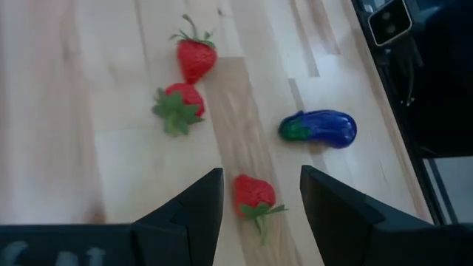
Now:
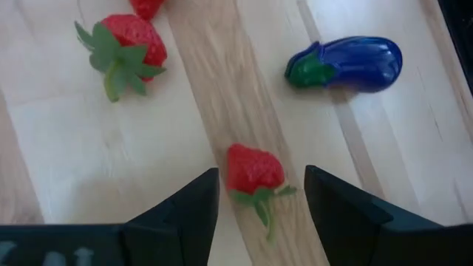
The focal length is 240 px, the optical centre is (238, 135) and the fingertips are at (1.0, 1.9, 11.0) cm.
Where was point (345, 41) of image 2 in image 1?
[320, 112]
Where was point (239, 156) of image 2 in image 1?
[244, 182]
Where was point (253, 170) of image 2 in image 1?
[256, 192]
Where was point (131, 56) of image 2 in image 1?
[187, 110]
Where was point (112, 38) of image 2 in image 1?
[180, 99]
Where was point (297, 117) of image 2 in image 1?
[285, 161]
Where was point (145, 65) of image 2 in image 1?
[194, 116]
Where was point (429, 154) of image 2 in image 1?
[378, 195]
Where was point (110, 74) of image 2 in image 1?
[173, 120]
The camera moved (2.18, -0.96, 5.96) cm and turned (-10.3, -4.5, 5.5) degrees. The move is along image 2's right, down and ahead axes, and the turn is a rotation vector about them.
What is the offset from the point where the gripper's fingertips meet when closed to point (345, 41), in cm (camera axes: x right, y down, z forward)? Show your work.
Same point in image 1: (320, 112)
Lens distortion: small, but there's too little parallax to triangulate reliably
Estimated depth ≈ 14.9 cm
Right of the camera = (x - centre x) * depth / focal length = (345 - 238) * 14.9 / 240 = 6.6 cm
Down from the camera = (y - centre y) * depth / focal length = (41 - 135) * 14.9 / 240 = -5.8 cm
Offset = (right, down, depth) - fingertips = (6.6, -5.8, 14.9) - (1.0, 1.9, 11.0) = (5.6, -7.7, 3.9) cm
Is that point where the fingertips would close? no
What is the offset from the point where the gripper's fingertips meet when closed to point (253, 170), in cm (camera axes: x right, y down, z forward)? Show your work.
Same point in image 1: (256, 192)
Lens distortion: small
Corrected for the turn = (256, 192) rotated by (10.3, 4.5, -5.5) degrees = (278, 145)
Shift in x = 278 - 253 = 25 px
Pixels from centre = 278 - 238 = 40 px
Depth = (focal length * move right - pixels from centre * move ahead) / shift = (240 * 2.18 - 40 * 5.96) / 25 = (523.2 - 238.4) / 25 = 284.8 / 25 = 11.4 cm
Right of the camera = (x - centre x) * depth / focal length = (253 - 238) * 11.4 / 240 = 0.7 cm
Down from the camera = (y - centre y) * depth / focal length = (170 - 135) * 11.4 / 240 = 1.7 cm
Offset = (right, down, depth) - fingertips = (0.7, 1.7, 11.4) - (1.0, 1.9, 11.0) = (-0.3, -0.2, 0.4) cm
Is that point where the fingertips would close? maybe
